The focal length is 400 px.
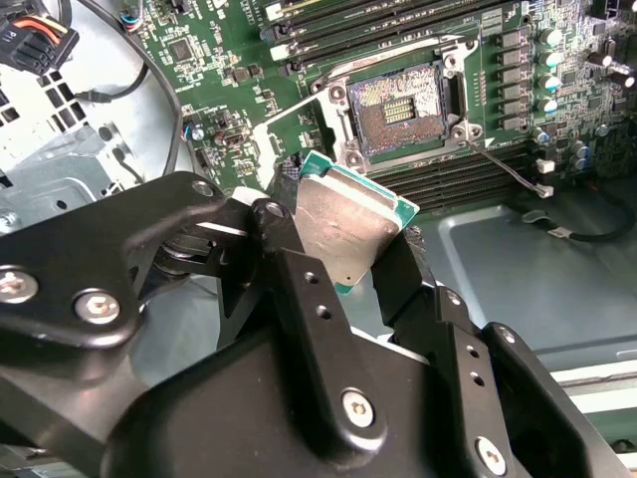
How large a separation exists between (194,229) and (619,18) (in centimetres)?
26.6

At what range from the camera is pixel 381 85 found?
0.801 feet

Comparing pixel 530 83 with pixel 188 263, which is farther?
pixel 530 83

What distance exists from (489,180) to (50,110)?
294mm

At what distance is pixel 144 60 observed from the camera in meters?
0.235

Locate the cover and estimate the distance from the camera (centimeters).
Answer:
[386,58], 23.6 centimeters

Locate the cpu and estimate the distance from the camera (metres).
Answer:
(343,224), 0.145 metres

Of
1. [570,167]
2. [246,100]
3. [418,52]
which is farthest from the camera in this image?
[570,167]

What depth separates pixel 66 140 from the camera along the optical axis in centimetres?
20.4

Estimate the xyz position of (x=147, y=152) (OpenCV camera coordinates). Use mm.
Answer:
(-124, -61, 286)

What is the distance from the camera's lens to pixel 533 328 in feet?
0.699

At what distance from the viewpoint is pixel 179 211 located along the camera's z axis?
96 mm

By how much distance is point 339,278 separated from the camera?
158 millimetres

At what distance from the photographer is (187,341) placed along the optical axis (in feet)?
0.904

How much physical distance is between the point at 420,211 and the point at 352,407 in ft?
0.824

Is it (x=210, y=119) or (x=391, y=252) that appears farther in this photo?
(x=210, y=119)

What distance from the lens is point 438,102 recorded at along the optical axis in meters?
0.250

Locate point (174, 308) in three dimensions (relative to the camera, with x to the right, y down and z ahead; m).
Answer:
(-0.113, 0.056, 0.311)

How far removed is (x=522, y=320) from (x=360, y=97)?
163 millimetres
